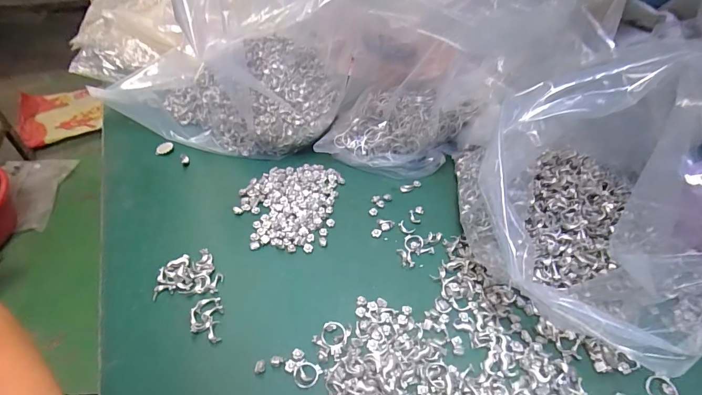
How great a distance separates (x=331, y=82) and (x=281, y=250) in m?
0.265

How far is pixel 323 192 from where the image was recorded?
455 mm

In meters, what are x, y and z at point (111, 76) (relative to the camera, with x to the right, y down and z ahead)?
(-0.351, -0.177, 0.562)

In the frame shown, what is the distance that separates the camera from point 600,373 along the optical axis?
324 millimetres

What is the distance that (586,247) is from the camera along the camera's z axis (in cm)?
36.9

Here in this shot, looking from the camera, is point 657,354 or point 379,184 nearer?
point 657,354

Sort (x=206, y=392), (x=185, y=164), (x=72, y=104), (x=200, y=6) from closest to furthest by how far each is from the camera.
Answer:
1. (x=206, y=392)
2. (x=200, y=6)
3. (x=185, y=164)
4. (x=72, y=104)

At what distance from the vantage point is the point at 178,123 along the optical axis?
0.535m

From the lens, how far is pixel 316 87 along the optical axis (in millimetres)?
533

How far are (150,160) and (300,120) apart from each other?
196 mm

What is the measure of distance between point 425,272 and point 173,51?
0.480 meters

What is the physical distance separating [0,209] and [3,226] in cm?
5.8

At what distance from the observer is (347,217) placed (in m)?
0.435

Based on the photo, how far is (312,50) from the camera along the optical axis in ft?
1.878

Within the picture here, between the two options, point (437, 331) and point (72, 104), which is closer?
point (437, 331)

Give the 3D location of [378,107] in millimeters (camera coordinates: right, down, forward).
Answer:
(35, -117, 501)

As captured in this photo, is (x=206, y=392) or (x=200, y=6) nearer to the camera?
(x=206, y=392)

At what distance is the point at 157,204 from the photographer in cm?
43.7

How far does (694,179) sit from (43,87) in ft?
7.389

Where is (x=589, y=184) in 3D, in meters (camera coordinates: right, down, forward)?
(0.240, -0.013, 0.386)

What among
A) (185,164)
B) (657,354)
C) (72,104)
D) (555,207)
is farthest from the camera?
(72,104)

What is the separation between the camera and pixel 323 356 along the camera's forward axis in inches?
12.54

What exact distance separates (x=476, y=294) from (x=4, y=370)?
365 mm
